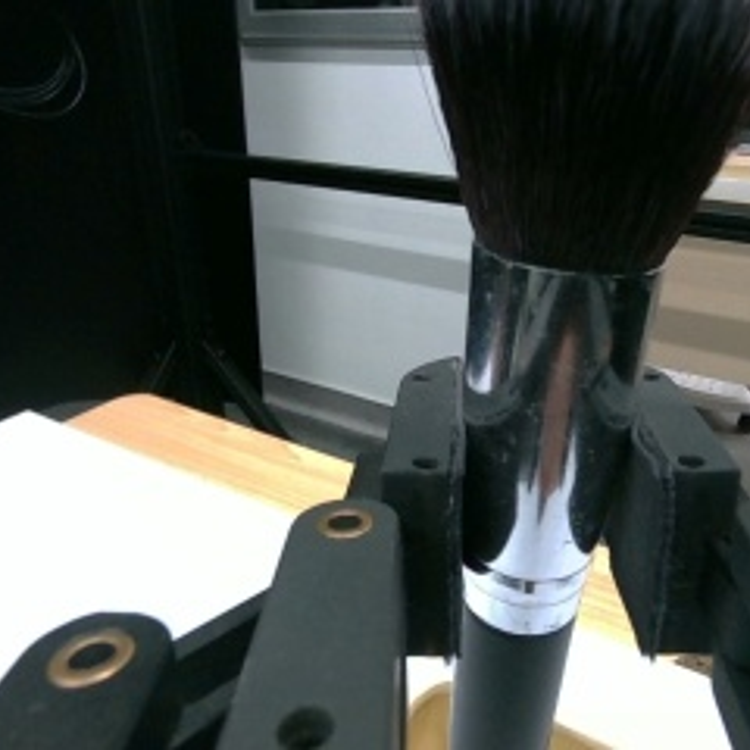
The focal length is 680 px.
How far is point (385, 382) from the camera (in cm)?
174.2
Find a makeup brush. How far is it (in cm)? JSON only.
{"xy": [601, 92], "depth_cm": 5.9}
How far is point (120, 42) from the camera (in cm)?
134.0
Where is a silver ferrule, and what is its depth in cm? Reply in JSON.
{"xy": [554, 335], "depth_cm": 7.5}
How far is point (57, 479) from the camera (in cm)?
47.4
